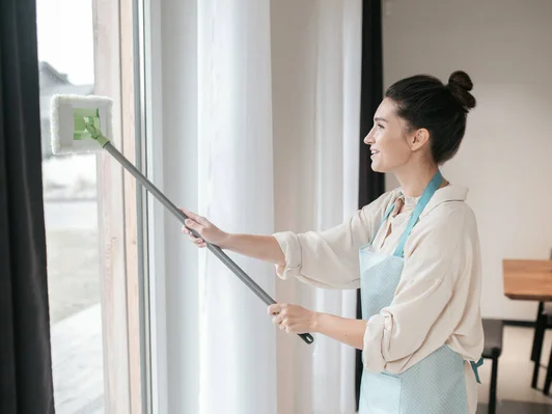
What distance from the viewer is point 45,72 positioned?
1.31m

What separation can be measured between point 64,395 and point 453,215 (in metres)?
1.03

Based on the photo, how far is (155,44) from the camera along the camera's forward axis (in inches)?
61.4

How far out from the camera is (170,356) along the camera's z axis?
5.50 feet

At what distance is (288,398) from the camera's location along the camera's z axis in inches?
91.3

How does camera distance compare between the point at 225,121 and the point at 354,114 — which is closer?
the point at 225,121

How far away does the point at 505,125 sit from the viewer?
4.31 m

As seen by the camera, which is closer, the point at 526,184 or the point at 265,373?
the point at 265,373

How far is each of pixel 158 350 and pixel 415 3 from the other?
3.61 meters

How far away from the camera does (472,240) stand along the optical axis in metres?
1.28

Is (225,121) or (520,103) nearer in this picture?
(225,121)

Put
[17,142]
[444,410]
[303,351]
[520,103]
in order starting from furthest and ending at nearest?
1. [520,103]
2. [303,351]
3. [444,410]
4. [17,142]

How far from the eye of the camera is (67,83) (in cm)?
139

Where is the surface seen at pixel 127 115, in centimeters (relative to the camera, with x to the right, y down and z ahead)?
(-40, -24, 160)

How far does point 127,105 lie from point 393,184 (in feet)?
10.5

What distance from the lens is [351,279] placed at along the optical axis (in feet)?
5.24

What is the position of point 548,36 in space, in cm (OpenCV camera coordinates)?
(194, -121, 420)

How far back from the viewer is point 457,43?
4.35 meters

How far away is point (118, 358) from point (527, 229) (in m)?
3.51

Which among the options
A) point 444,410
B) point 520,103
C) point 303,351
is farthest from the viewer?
point 520,103

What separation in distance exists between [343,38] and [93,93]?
4.52 feet

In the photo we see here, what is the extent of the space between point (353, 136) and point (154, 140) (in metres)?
1.20

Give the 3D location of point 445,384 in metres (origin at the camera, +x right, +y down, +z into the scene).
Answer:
(0.38, 0.40, 1.34)
